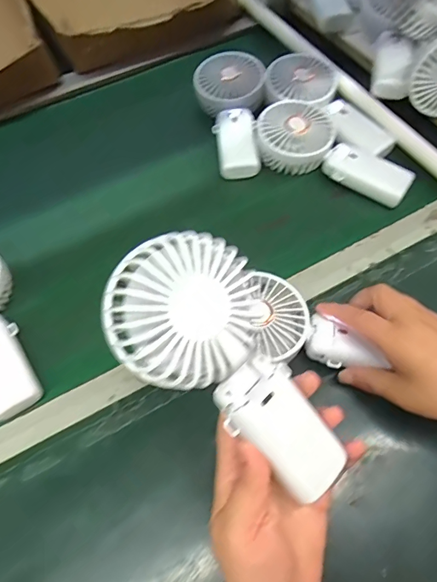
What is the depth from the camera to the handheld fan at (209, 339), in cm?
25.7
